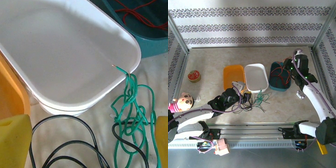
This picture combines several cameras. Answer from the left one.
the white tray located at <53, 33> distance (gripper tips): 25.7 cm.
